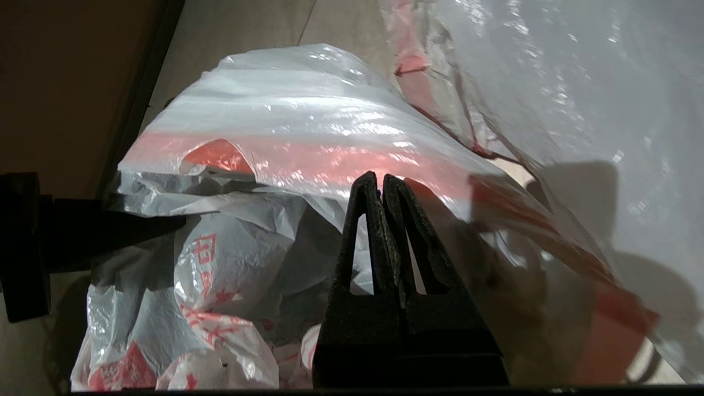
**Question:** What's the distance from my viewpoint to pixel (150, 103) in inches?
**Answer:** 27.0 inches

**Question:** What's the distance from my viewpoint to pixel (32, 23) in inches?
**Answer:** 20.2 inches

**Question:** What's the distance from my viewpoint to pixel (48, 126) in inches?
**Answer:** 22.4 inches

**Question:** What's the distance from my viewpoint to pixel (384, 64) in inches?
**Answer:** 17.4 inches

**Question:** What's the distance from my viewpoint to pixel (112, 139) in inches?
**Answer:** 25.8 inches

**Question:** What's the distance from my viewpoint to pixel (72, 50) in inches?
**Answer:** 22.1 inches

**Question:** Roughly how far is pixel (384, 64) from pixel (48, 126) in the actual scene in inches?
**Answer:** 21.6 inches

**Question:** If I'm looking through this camera, how far away is pixel (60, 123) in inches?
**Answer:** 22.8 inches

